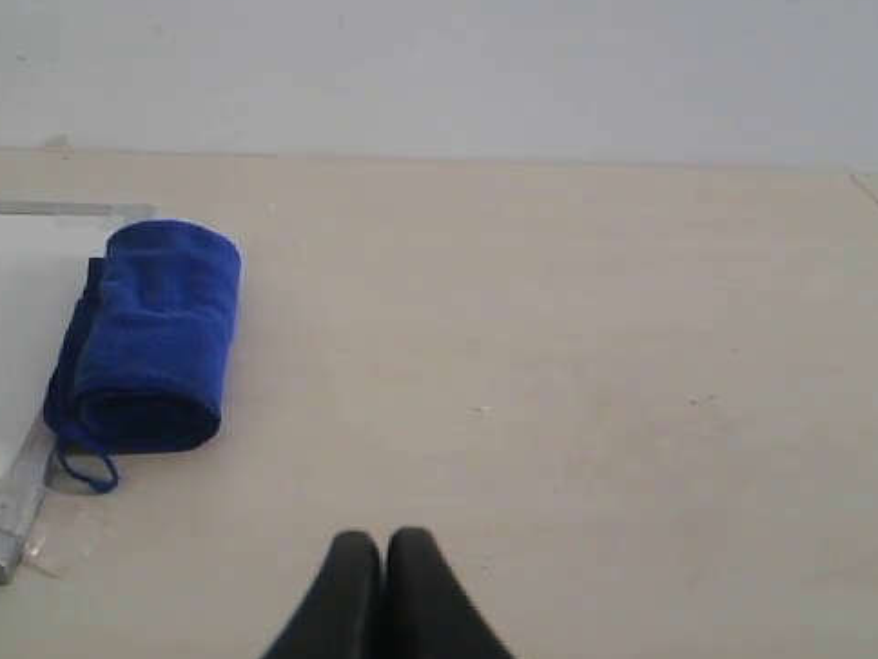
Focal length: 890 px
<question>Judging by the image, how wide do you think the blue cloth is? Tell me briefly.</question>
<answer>roughly 3.1 inches</answer>
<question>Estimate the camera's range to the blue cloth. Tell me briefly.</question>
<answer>About 14.9 inches from the camera.</answer>
